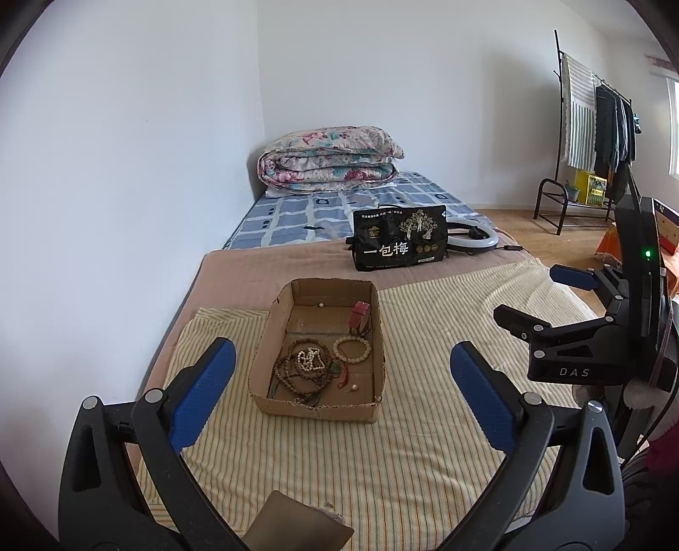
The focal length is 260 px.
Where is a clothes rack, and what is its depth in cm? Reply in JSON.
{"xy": [559, 196], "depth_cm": 156.7}
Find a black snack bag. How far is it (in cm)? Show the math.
Pixel: (390, 236)
Endpoints: (394, 206), (400, 266)
Apparent size = √((400 − 394)² + (266 − 206)²) = 60 px
Real size ≈ 14.8 cm
Distance from the camera = focal length × real size ÷ apparent size = 260 × 14.8 ÷ 60 = 64.1 cm
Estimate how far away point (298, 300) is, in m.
0.517
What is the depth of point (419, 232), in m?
0.612
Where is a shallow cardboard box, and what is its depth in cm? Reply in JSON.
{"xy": [296, 316], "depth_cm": 48.9}
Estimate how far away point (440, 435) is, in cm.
27.6
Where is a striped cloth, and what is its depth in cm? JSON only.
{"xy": [404, 477], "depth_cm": 23.4}
